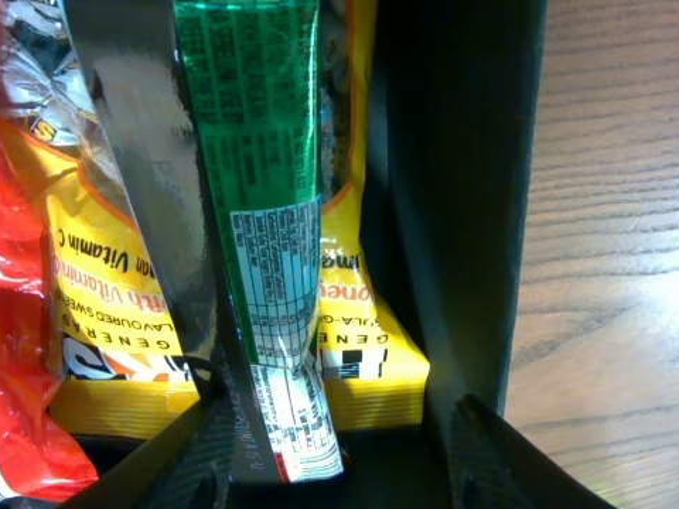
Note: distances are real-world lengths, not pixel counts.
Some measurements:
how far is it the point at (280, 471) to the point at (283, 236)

Approximately 6.6 centimetres.

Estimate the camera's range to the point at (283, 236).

Roughly 6.7 centimetres from the viewpoint.

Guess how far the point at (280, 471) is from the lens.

10.6 centimetres, roughly.

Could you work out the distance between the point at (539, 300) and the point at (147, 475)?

Roughly 16.0 centimetres in a straight line.

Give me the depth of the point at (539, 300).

Roughly 18.1 centimetres from the viewpoint.

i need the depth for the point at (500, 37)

About 6.7 centimetres.

